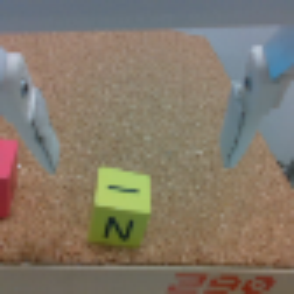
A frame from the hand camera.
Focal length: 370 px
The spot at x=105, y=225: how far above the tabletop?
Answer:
It's 1.7 cm up.
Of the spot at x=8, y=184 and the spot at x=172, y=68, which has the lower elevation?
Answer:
It's the spot at x=172, y=68.
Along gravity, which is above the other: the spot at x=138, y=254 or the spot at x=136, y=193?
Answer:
It's the spot at x=136, y=193.
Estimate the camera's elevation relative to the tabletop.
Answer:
The camera is at 20.0 cm.
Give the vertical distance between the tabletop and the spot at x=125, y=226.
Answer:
It's 1.9 cm up.
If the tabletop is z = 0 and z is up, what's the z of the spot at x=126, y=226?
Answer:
It's 1.9 cm up.
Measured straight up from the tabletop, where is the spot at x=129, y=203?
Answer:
It's 3.4 cm up.
